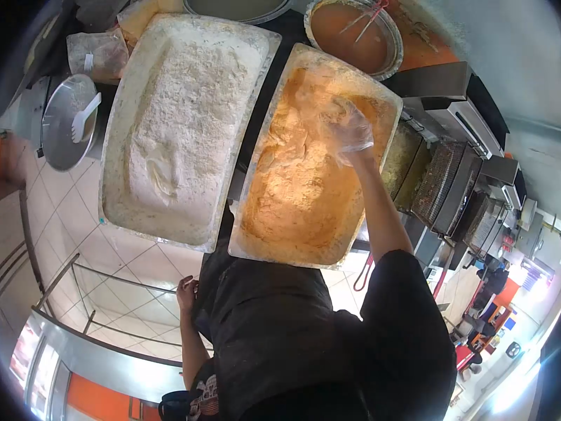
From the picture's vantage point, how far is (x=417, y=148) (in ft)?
2.294

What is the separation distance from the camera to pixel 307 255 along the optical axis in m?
0.595

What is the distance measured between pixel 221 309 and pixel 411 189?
82.2 centimetres

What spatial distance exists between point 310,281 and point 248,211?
248mm

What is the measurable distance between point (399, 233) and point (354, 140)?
21.0cm

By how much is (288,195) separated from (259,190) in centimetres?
8.5

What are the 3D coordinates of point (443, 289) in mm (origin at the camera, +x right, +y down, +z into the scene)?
(2448, 1175, 2401)

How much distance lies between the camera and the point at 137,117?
16.32 inches

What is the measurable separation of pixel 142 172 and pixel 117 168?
73 millimetres

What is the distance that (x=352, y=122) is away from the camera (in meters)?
0.401

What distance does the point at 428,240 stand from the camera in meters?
0.809

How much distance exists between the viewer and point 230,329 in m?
0.352

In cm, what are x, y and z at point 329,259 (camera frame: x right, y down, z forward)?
(13.9, 14.2, 59.6)

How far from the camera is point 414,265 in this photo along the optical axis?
32.0 cm

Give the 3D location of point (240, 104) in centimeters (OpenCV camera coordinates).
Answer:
(-10.5, -26.9, 49.7)

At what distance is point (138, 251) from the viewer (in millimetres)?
1292

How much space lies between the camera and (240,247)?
511mm

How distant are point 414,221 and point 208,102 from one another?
89.7 cm
